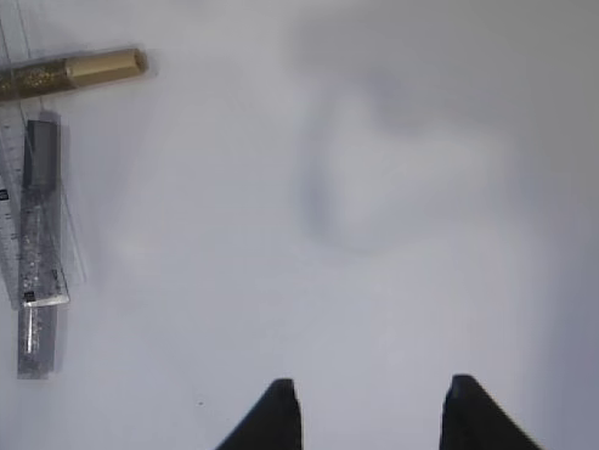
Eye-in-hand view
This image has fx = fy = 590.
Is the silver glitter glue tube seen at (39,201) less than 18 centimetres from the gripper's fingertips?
No
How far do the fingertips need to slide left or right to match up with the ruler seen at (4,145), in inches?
Left by 6.7 inches
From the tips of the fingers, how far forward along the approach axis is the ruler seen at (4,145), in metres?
0.191 metres
